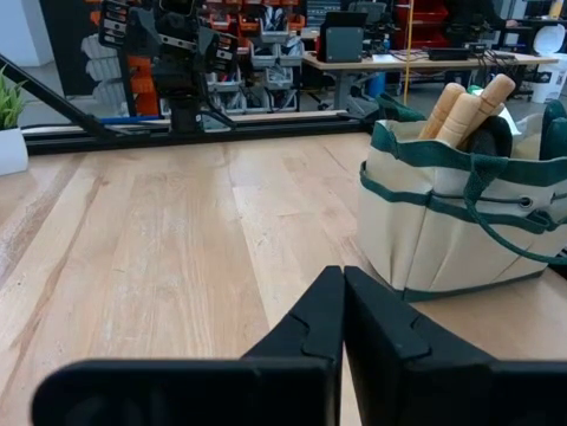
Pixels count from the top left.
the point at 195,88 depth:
68.8 centimetres
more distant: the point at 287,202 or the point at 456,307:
The point at 287,202
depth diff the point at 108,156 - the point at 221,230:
22.0 centimetres
